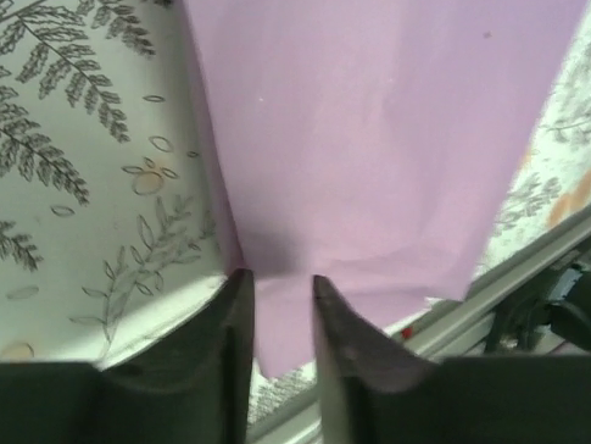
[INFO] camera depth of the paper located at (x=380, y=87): 0.17 m.
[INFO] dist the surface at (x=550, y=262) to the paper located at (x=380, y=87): 0.30 m.
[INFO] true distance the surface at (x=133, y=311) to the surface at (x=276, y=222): 0.05 m.
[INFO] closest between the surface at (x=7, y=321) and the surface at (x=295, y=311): The surface at (x=7, y=321).
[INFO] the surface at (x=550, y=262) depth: 0.40 m.
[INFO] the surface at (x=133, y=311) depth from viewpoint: 0.14 m.
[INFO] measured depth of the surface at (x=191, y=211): 0.14 m.
